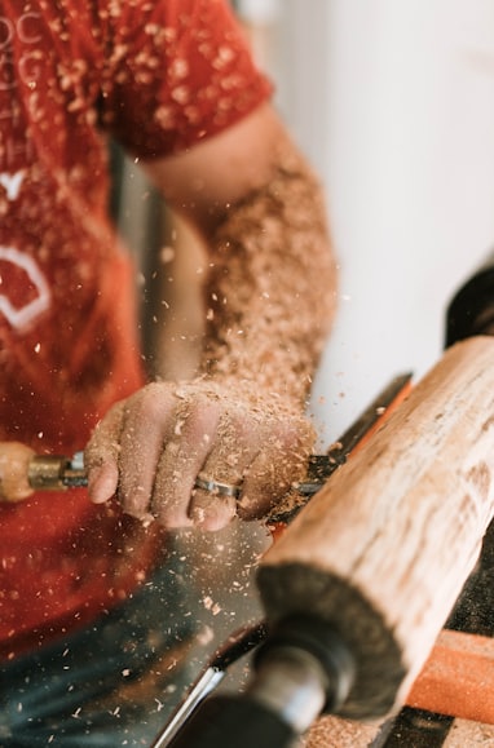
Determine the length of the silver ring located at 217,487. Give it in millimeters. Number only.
21
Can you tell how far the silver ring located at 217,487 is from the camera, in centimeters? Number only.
57.1
